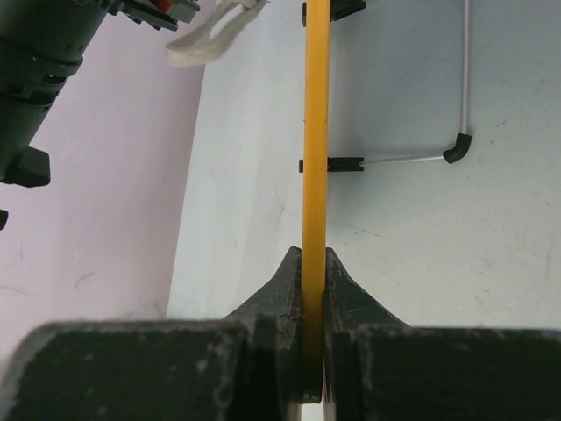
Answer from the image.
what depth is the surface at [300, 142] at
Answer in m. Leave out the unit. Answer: 0.423
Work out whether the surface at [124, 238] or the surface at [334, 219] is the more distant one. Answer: surface at [124, 238]
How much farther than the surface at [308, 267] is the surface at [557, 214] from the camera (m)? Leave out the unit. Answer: 0.126
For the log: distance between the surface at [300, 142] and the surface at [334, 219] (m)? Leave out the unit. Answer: 0.102
